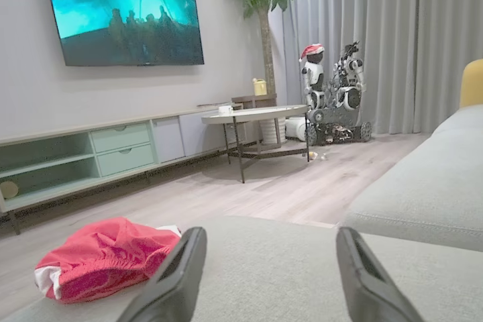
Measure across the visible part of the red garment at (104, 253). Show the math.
True span ≈ 10.0 cm
Edges: (92, 224), (120, 289)
Span in pixels = √((120 − 92)² + (289 − 224)²) = 71 px
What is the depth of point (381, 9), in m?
3.343
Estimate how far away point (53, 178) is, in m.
2.063
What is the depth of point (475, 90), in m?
2.433
